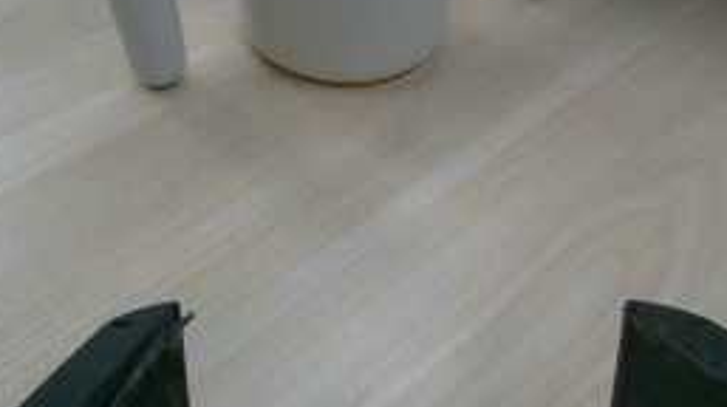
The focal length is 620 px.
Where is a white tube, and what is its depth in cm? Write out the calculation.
Position in the image: (134, 4)
Endpoints: (117, 24), (175, 12)
Apparent span = √((175 - 117)² + (24 - 12)²) = 59 px
True span ≈ 1.7 cm
Distance = focal length · true span / apparent span = 620 · 1.7 / 59 = 17.9 cm
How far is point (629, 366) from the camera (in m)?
0.09
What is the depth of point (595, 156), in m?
0.19
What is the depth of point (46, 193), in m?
0.17
